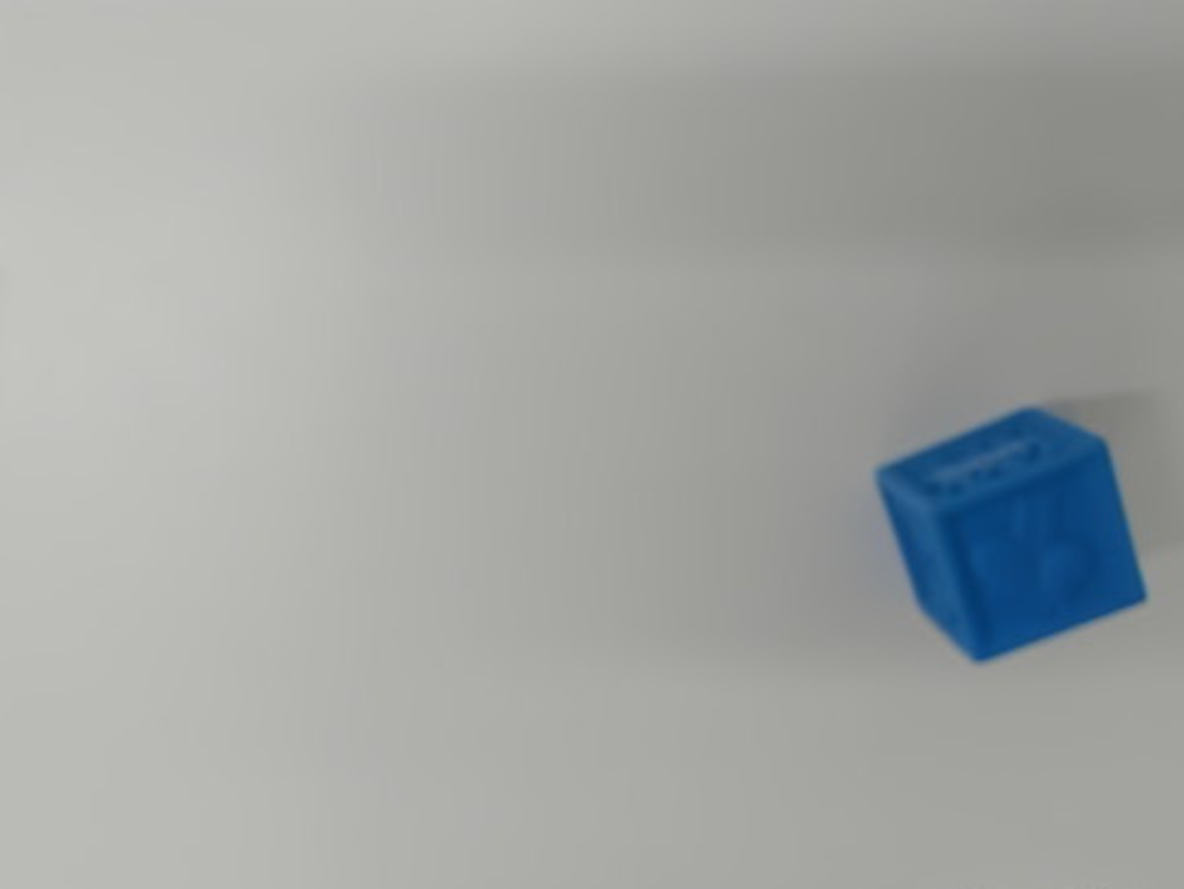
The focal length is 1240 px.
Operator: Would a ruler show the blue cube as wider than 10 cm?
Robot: No
